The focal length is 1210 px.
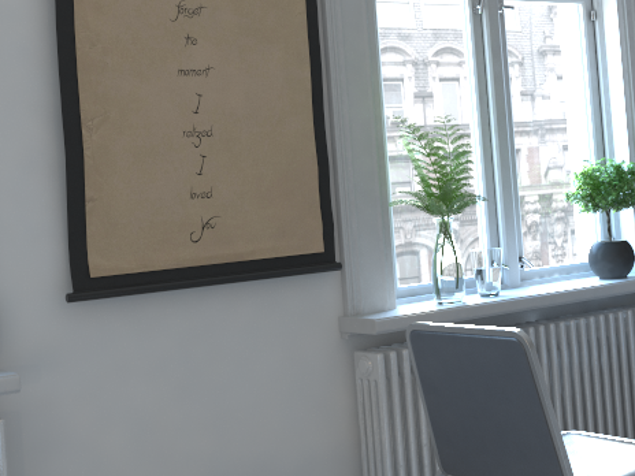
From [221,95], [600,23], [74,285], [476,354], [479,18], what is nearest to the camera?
[476,354]

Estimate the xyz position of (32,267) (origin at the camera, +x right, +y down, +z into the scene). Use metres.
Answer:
(-0.68, 0.07, 3.04)

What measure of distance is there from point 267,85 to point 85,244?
2.17 feet

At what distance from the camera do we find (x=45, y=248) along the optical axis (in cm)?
305

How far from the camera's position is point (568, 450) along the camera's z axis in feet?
9.35

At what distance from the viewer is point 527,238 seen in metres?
4.04

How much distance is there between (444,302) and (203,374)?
0.75 m

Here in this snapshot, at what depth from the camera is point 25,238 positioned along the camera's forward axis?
3.03 meters

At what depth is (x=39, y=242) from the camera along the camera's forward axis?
120 inches

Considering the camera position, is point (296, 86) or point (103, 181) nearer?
point (103, 181)

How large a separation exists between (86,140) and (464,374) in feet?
3.68

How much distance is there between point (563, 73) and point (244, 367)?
1.61m

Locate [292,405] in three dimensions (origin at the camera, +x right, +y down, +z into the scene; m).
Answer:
(-0.07, 0.46, 3.41)

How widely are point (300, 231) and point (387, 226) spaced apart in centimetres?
31

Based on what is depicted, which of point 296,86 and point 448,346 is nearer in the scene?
point 448,346

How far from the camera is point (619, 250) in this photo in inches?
154

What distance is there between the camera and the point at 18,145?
9.91 ft

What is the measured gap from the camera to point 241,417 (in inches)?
131

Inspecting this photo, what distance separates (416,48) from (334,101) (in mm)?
480

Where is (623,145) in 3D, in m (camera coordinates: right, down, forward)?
(1.07, -0.32, 4.15)

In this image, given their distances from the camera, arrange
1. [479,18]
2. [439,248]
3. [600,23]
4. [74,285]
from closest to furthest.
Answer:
[74,285], [439,248], [479,18], [600,23]

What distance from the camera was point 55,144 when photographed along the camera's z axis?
121 inches

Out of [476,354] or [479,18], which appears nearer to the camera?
[476,354]
